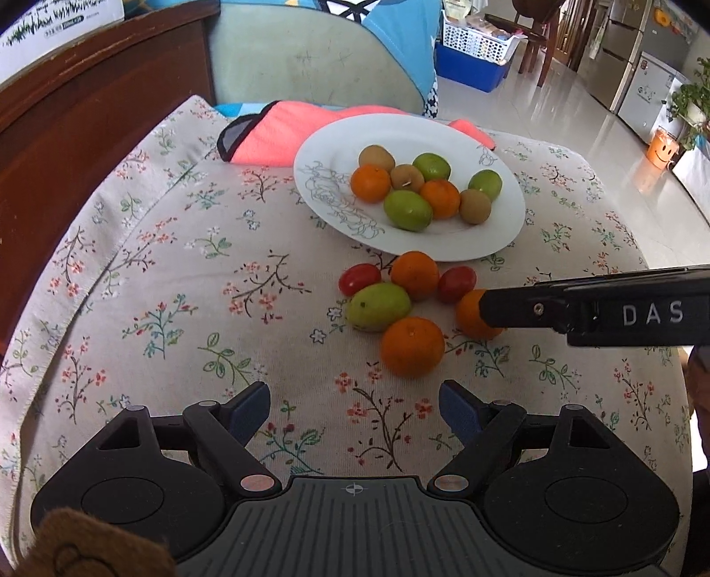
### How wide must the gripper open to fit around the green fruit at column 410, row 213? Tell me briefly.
The green fruit at column 410, row 213: about 0.035 m.

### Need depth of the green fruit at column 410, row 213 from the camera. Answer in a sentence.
It's about 0.223 m away.

